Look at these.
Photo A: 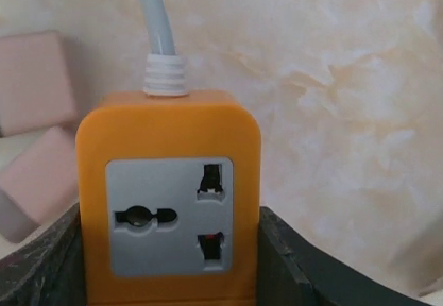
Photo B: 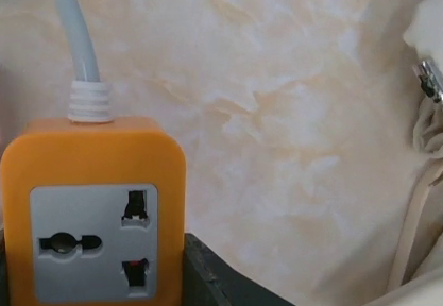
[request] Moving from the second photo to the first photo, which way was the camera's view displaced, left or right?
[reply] left
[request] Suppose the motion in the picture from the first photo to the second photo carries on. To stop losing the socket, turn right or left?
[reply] left
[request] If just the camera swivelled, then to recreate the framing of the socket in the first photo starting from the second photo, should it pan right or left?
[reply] left
